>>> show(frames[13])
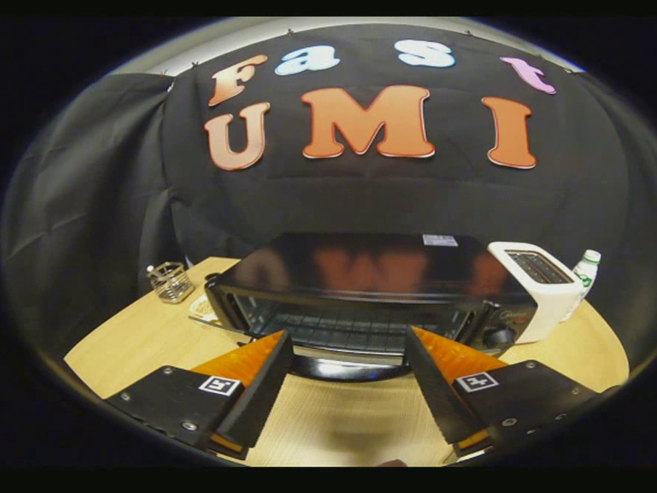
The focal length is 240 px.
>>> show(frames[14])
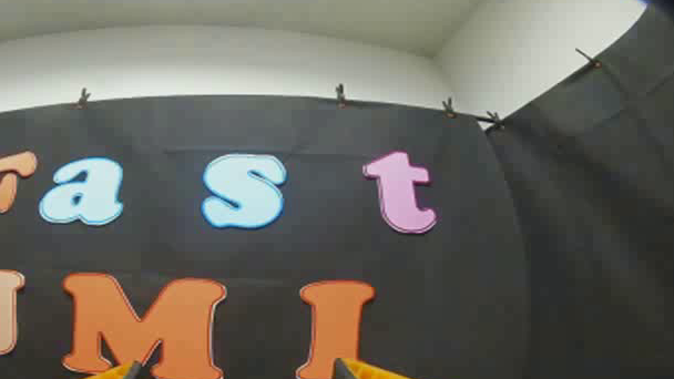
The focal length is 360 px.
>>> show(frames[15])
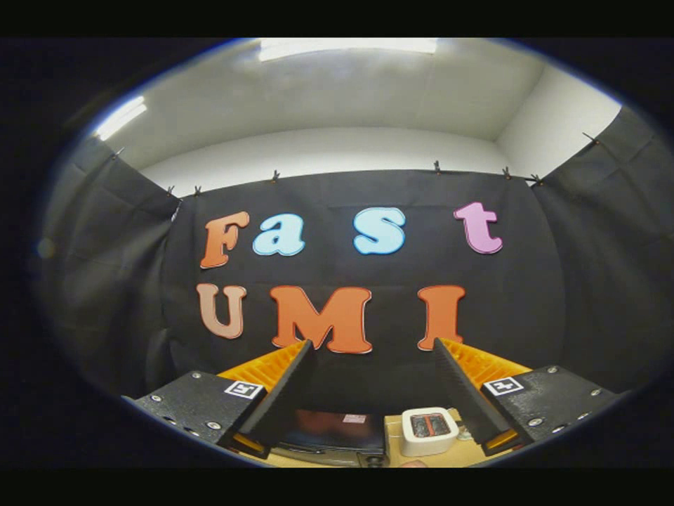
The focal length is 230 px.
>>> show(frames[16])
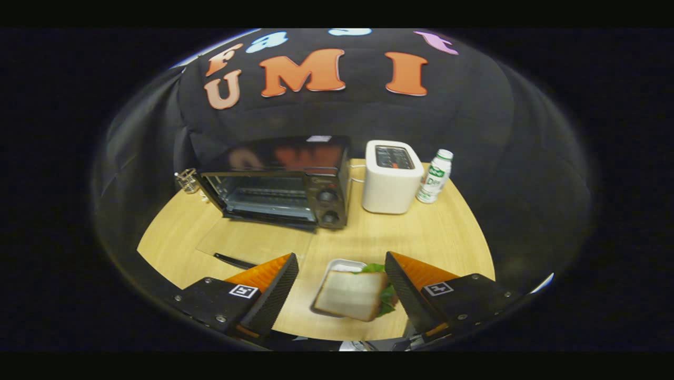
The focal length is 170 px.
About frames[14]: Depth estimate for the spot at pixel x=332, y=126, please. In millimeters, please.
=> ~795 mm
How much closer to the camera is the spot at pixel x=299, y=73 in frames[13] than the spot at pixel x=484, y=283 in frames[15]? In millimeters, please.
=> 95 mm
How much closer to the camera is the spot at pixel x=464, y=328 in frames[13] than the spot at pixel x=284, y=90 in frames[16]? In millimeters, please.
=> 262 mm
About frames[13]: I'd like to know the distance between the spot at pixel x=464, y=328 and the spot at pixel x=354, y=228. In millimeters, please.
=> ~443 mm
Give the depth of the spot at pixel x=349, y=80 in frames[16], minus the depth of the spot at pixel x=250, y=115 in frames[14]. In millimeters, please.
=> -353 mm
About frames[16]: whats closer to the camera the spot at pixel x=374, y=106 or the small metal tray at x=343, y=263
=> The small metal tray at x=343, y=263
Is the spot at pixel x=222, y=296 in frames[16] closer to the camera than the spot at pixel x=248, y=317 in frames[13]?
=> Yes
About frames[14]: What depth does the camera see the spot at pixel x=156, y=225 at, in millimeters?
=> ~590 mm
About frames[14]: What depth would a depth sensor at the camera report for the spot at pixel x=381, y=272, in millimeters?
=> ~697 mm
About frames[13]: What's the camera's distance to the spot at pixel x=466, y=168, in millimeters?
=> ~464 mm
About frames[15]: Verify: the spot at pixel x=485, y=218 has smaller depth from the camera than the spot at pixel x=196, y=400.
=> No
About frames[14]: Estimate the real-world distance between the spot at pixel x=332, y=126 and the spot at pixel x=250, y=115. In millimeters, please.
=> ~192 mm
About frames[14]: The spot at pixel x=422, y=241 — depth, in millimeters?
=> ~752 mm
